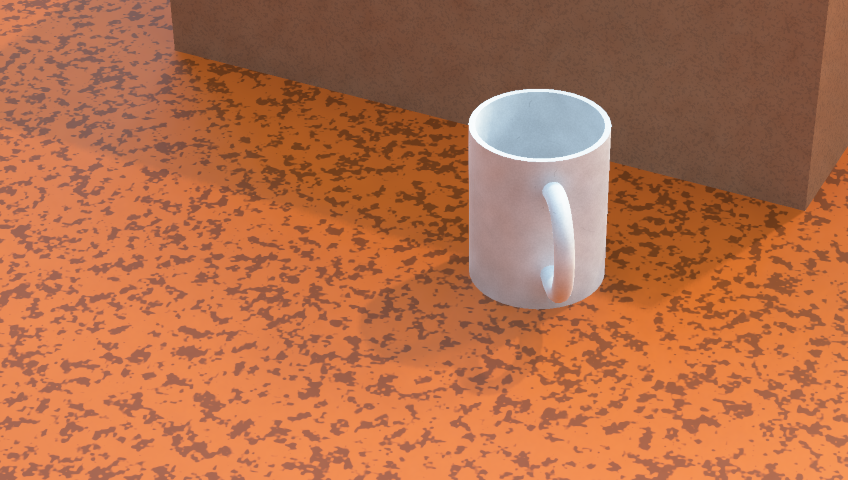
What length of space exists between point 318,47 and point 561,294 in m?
0.286

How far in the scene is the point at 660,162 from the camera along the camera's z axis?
108.1 centimetres

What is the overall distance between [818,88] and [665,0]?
0.091 metres

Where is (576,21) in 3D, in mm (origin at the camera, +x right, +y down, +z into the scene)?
(82, -117, 1060)

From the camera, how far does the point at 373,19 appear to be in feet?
3.690

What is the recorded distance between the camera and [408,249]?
102.9cm

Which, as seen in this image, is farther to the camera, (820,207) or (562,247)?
(820,207)

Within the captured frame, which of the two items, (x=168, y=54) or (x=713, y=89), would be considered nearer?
(x=713, y=89)

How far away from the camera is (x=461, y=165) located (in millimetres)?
1096

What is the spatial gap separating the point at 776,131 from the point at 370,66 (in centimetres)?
24.4

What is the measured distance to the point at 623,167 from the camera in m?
1.092

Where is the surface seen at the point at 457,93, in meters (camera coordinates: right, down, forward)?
(0.019, -0.083, 1.123)

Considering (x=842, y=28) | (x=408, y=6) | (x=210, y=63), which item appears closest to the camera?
(x=842, y=28)

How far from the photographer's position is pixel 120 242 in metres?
1.038

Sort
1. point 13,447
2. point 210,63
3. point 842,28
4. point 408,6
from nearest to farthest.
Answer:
point 13,447 → point 842,28 → point 408,6 → point 210,63

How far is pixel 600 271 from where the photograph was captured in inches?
39.17

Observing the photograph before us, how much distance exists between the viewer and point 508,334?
96.7 centimetres

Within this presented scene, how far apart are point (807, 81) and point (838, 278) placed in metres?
0.102

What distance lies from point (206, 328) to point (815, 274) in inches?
12.12

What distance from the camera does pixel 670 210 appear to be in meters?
1.056

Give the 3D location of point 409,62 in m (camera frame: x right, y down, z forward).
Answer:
(-0.008, -0.101, 1.128)

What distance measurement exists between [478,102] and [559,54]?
65 millimetres
